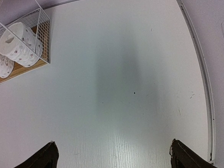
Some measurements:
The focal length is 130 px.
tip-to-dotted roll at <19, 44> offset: left 0.251 metres, up 0.061 metres and forward 0.241 metres
